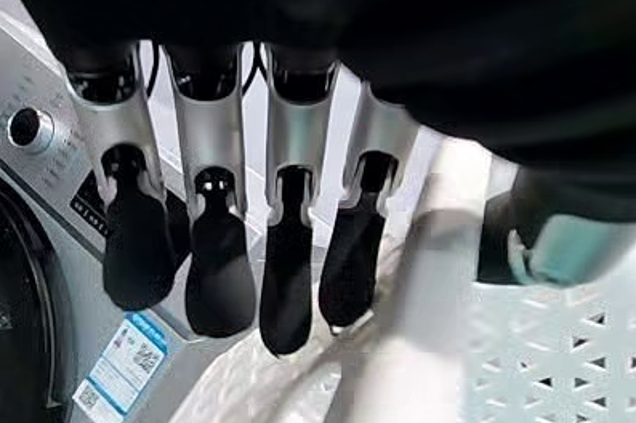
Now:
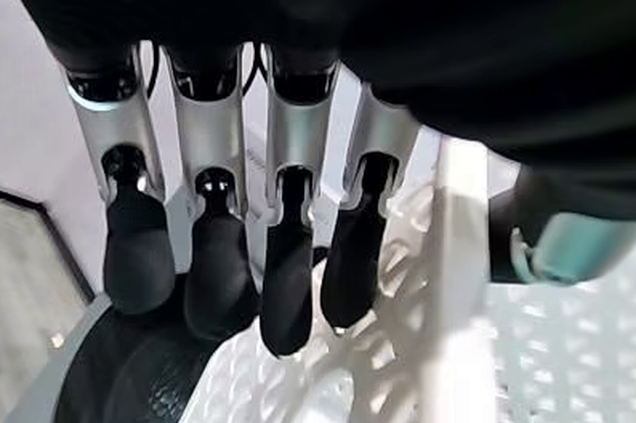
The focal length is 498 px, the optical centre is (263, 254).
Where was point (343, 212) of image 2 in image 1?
on the gripper
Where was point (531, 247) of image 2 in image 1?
on the gripper
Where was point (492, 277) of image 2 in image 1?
on the gripper
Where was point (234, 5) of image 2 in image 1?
on the gripper
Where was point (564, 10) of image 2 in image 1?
on the gripper
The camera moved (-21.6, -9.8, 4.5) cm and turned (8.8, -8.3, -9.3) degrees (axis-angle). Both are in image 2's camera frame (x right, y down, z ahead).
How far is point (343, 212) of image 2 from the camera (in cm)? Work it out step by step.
Match in image 1: it moves with the camera, so can't triangulate
Depth by eye ≈ 12.2 cm
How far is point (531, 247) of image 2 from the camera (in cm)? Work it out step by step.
Match in image 1: it moves with the camera, so can't triangulate
Depth by eye ≈ 9.5 cm
